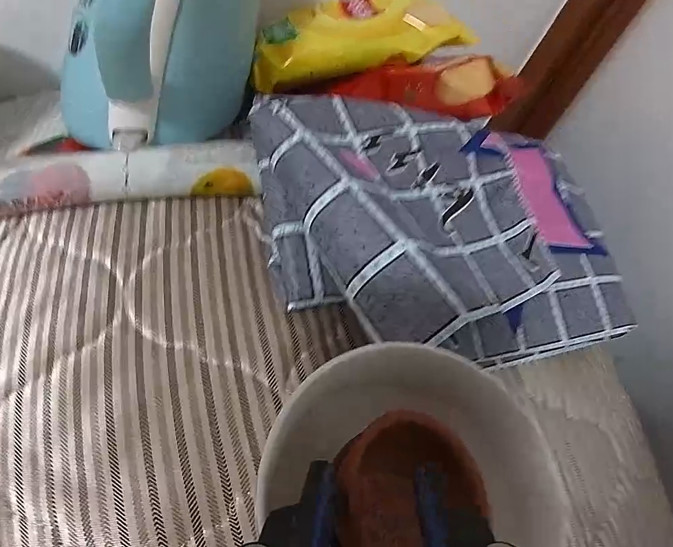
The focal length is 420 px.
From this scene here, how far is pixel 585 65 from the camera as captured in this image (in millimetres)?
419

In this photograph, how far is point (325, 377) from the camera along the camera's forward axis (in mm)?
142

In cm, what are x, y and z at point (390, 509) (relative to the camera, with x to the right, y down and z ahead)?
(1.8, 8.0, 12.7)

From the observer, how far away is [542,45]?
442mm

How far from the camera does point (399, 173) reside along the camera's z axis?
0.256 m

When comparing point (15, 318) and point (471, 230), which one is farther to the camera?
point (471, 230)

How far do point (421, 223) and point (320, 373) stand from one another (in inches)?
5.15

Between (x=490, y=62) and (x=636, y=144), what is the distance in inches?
8.83

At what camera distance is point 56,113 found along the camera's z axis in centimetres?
29.3

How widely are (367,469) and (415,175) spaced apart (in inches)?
7.26

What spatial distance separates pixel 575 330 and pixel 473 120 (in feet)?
0.552

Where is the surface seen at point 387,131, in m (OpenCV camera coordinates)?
(0.030, -0.091, 0.256)

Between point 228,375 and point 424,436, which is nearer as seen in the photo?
point 424,436

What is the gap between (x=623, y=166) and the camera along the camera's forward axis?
0.397m

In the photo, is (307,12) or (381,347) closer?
(381,347)

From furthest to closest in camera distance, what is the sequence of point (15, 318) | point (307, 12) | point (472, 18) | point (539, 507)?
point (472, 18) → point (307, 12) → point (15, 318) → point (539, 507)

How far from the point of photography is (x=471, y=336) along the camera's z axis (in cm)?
24.3

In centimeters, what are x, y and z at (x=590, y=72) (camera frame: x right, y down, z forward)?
(30.0, -27.3, 42.0)

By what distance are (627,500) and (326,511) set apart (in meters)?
0.257

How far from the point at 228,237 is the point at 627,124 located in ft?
1.453

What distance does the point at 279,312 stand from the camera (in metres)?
0.226

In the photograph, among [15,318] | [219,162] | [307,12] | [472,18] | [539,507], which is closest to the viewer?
[539,507]

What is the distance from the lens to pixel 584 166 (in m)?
0.450
